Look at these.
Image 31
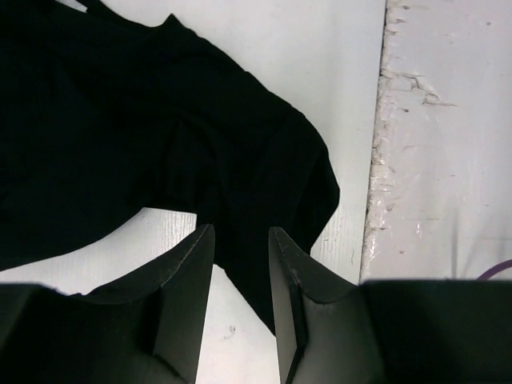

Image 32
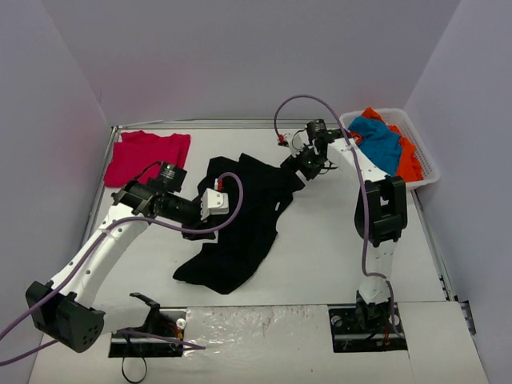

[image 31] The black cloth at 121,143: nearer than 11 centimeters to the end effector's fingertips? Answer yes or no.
no
